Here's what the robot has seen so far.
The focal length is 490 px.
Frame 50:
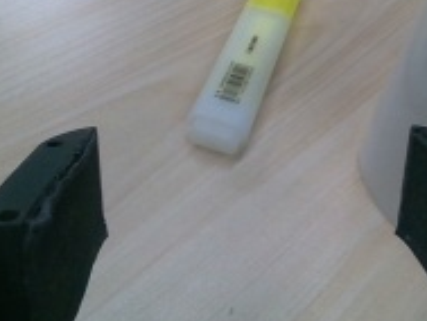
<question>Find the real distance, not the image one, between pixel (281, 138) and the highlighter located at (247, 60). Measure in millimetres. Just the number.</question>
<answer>39</answer>
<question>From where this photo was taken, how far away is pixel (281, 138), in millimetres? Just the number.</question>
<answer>216</answer>
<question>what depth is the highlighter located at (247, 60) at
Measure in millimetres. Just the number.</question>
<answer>220</answer>
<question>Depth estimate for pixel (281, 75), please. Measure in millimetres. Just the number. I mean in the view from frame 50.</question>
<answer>238</answer>
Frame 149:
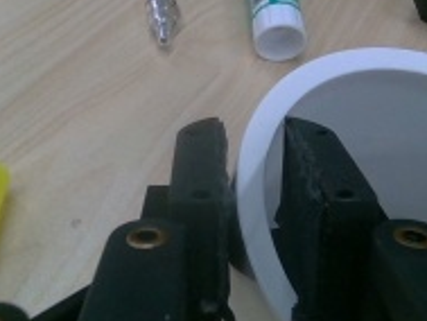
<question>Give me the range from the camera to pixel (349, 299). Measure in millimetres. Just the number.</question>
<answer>79</answer>
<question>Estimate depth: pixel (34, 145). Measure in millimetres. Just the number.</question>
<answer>196</answer>
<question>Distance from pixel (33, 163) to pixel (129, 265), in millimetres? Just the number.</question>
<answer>140</answer>
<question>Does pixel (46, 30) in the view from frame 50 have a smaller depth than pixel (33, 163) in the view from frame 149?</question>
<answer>No</answer>
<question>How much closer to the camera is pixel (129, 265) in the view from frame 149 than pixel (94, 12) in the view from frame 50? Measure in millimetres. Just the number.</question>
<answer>190</answer>
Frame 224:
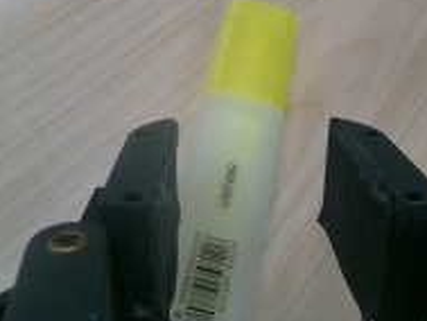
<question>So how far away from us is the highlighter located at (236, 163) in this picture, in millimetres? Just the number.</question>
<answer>131</answer>
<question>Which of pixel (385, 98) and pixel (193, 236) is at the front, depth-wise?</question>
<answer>pixel (193, 236)</answer>
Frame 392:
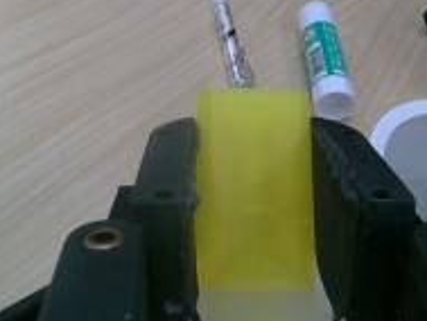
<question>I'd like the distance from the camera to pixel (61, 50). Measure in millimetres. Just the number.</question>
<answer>295</answer>
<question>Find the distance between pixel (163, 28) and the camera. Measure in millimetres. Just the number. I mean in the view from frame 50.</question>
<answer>251</answer>
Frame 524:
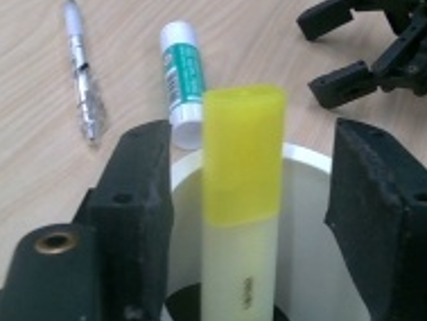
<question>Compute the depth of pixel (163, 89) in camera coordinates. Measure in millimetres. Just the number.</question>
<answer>321</answer>
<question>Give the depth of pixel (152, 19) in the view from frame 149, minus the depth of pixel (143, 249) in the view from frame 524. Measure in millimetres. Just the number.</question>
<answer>164</answer>
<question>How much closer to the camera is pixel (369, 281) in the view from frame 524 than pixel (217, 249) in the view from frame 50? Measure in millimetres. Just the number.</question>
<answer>99</answer>
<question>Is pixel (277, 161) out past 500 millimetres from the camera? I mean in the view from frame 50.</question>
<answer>No</answer>
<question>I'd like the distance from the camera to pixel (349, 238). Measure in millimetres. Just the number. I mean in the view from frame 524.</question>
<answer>95</answer>
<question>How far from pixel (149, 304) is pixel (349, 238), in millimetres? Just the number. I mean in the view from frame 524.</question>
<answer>40</answer>
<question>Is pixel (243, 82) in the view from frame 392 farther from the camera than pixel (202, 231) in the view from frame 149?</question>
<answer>Yes</answer>
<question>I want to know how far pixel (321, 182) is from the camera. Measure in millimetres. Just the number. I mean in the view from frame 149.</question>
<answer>79</answer>
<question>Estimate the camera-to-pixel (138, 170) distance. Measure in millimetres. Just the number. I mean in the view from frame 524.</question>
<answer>83</answer>
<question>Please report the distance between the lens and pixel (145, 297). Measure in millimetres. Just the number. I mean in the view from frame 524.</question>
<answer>78</answer>
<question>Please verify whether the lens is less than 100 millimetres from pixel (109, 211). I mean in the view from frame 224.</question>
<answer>Yes</answer>
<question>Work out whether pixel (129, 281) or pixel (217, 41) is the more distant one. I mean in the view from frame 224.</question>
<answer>pixel (217, 41)</answer>
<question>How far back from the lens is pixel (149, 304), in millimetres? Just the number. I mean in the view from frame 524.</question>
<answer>79</answer>
